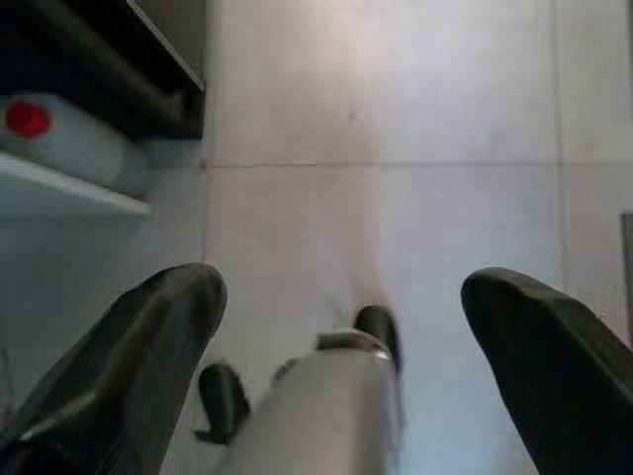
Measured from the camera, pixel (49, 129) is 49.2 centimetres away.
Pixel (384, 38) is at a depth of 67.9 centimetres.
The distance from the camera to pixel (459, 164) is 64.4 centimetres.
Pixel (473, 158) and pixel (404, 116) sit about 13.1 centimetres from each other.
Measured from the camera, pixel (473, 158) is 64.3 centimetres away.
